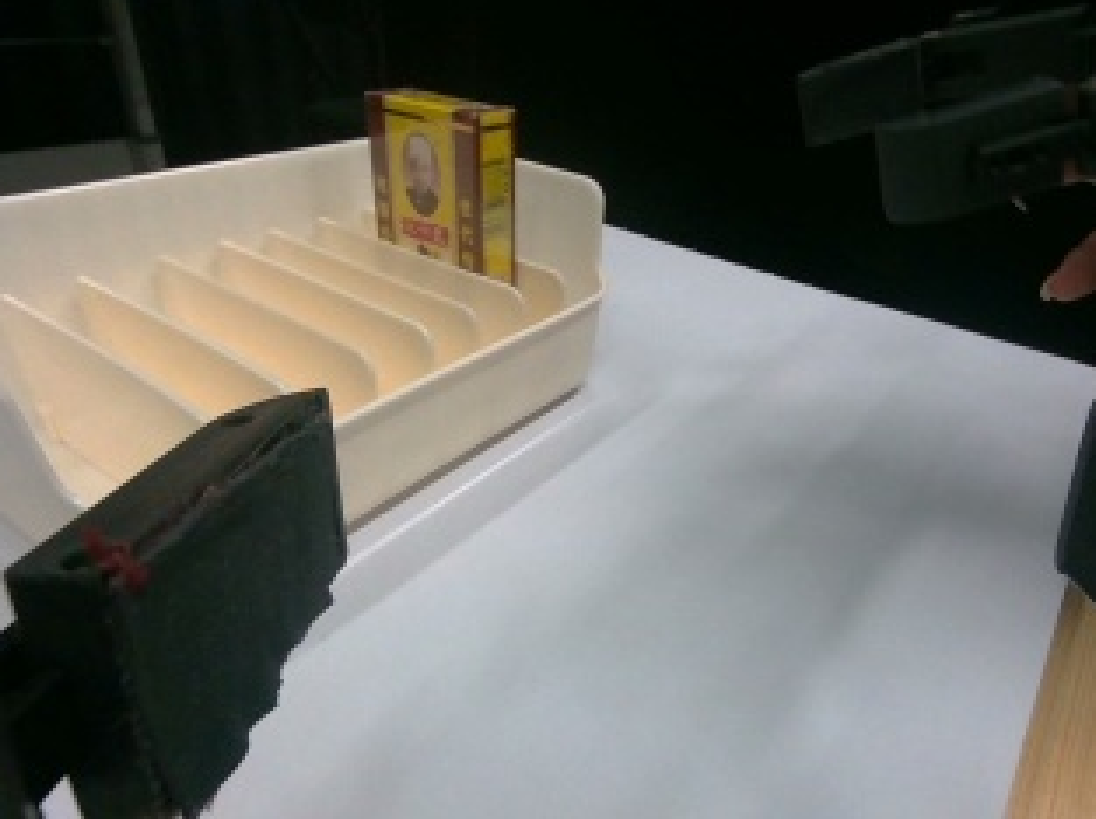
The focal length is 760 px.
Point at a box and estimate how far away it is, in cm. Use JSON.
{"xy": [442, 138], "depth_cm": 29.0}
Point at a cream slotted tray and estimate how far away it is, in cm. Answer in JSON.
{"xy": [113, 306], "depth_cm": 26.4}
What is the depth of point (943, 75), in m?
0.237
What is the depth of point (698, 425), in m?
0.344
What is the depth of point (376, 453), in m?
0.252
